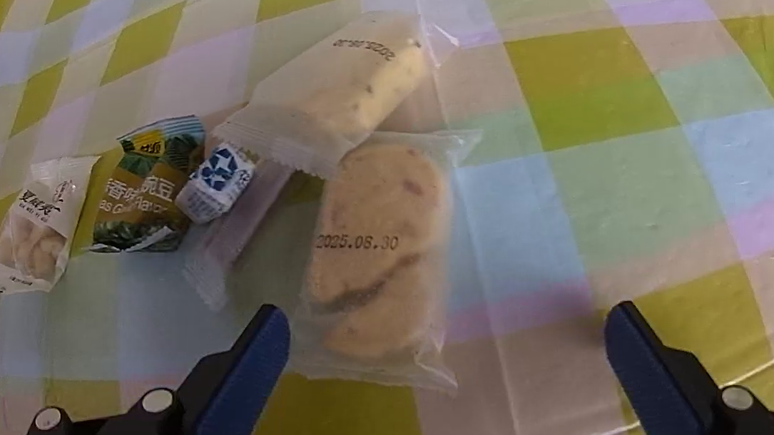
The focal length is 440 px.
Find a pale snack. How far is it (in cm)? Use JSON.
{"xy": [384, 210], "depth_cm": 12.1}
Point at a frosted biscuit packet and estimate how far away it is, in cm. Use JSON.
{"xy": [333, 95], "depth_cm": 12.8}
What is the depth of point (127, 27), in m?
0.218
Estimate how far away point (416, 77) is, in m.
0.143
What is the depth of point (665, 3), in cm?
17.8
